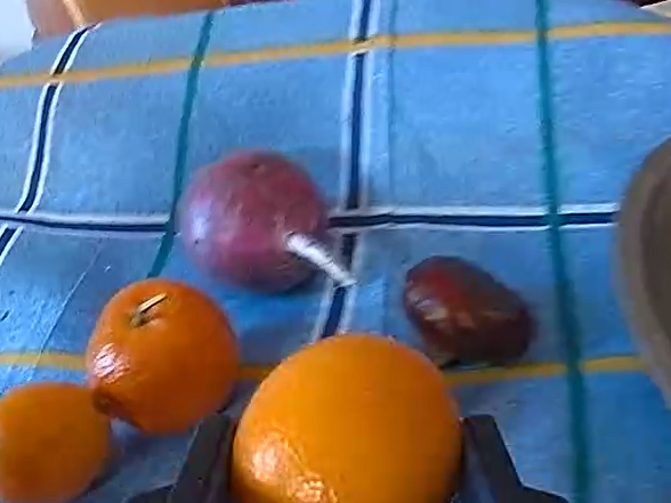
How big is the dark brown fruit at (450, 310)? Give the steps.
Real size ≈ 3.6 cm
Opposite edges: (405, 310), (528, 310)
Size in pixels = 528 − 405 = 123 px
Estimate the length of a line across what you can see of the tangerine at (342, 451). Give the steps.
Real size ≈ 3.4 cm
Opposite edges: (243, 416), (452, 491)
Size in pixels = √((452 − 243)² + (491 − 416)²) = 222 px
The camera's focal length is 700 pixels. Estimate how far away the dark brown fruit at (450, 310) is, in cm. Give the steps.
Depth = focal length × real size / size in pixels = 700 × 3.6 / 123 = 20.5 cm
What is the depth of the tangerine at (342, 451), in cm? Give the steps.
Depth = focal length × real size / size in pixels = 700 × 3.4 / 222 = 10.7 cm
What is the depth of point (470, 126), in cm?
27.7
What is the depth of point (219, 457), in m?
0.100
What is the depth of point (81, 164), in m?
0.313
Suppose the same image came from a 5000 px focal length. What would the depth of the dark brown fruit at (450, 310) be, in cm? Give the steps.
Depth = focal length × real size / size in pixels = 5000 × 3.6 / 123 = 146.3 cm
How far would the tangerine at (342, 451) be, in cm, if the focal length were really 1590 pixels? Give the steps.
Depth = focal length × real size / size in pixels = 1590 × 3.4 / 222 = 24.4 cm
